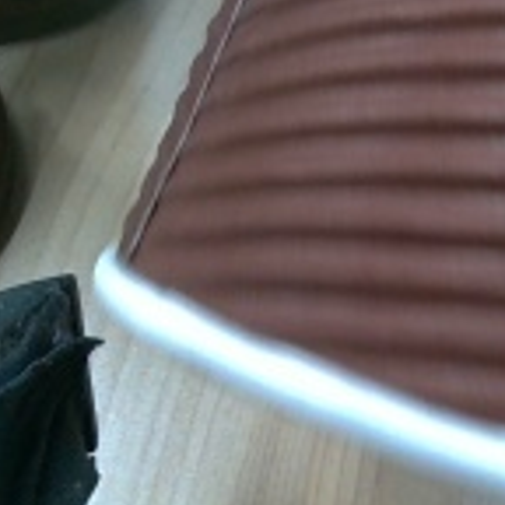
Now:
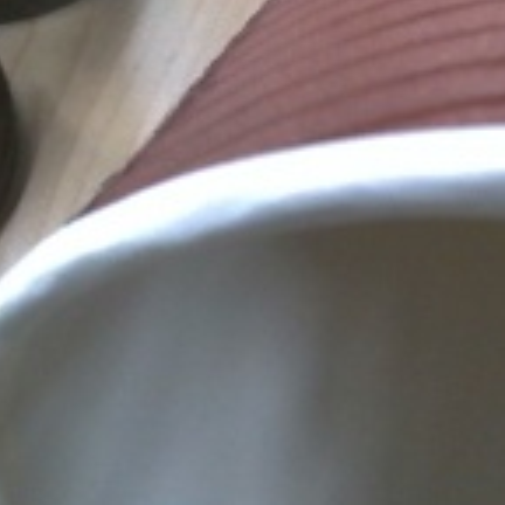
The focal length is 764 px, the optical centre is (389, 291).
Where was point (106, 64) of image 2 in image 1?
[113, 86]
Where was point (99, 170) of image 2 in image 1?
[102, 196]
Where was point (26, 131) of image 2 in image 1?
[23, 158]
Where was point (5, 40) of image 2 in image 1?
[4, 61]
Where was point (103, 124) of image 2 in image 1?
[107, 148]
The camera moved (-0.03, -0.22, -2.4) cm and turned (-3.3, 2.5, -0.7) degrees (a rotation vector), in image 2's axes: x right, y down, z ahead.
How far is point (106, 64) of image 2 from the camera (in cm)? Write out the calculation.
In image 1: (113, 86)
Lens distortion: small
Corrected for the turn = (113, 86) rotated by (3.3, -2.5, 0.7) degrees = (72, 30)
Parallax in x = 72 - 106 = -34 px
Pixels from centre = 72 - 389 = -317 px
Depth = (focal length * move right - pixels from centre * move ahead) / parallax = (764 * (-0.03) - (-317) * (-2.4)) / (-34) = (-22.92 - 760.8) / (-34) = -783.72 / (-34) = 23.1 cm
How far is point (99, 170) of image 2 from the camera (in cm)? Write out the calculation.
In image 1: (102, 196)
Lens distortion: small
Corrected for the turn = (102, 196) rotated by (3.3, -2.5, 0.7) degrees = (62, 145)
Parallax in x = 62 - 99 = -37 px
Pixels from centre = 62 - 389 = -327 px
Depth = (focal length * move right - pixels from centre * move ahead) / parallax = (764 * (-0.03) - (-327) * (-2.4)) / (-37) = (-22.92 - 784.8) / (-37) = -807.72 / (-37) = 21.8 cm
